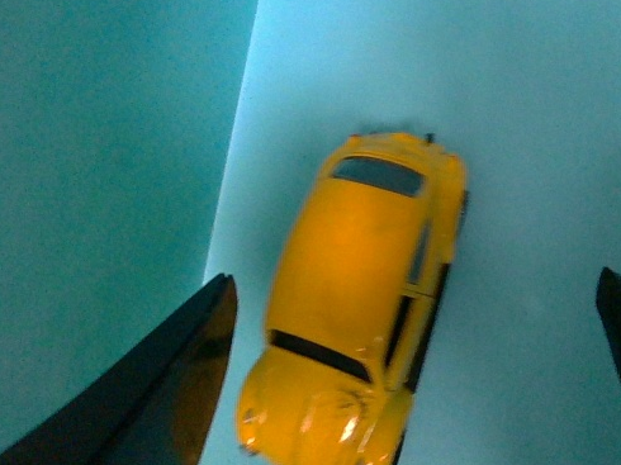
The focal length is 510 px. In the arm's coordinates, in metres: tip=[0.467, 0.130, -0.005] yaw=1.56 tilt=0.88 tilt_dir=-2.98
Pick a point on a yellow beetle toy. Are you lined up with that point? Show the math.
Yellow beetle toy: at (358, 309)
Going straight down, the gripper lands at: (417, 291)
Gap right in the picture ≈ -0.013 m
Gap up in the picture ≈ -0.004 m
Picture right, in the arm's axes = (cos(yaw), sin(yaw)) = (cos(1.56), sin(1.56)) = (0.011, 1.000)
Picture up, in the arm's axes = (-sin(yaw), cos(yaw)) = (-1.000, 0.011)
Move = gap right * picture right + gap up * picture up = -0.013 * (0.011, 1.000) + (-0.004) * (-1.000, 0.011) = (0.004, -0.013) m
Goal = tip + move = (0.467, 0.130) + (0.004, -0.013) = (0.471, 0.117) m
Distance to move = sqrt(0.004^2 + (-0.013)^2) = 0.014 m
Lined up (within 0.02 m)? 0.014 < 0.02, so yes
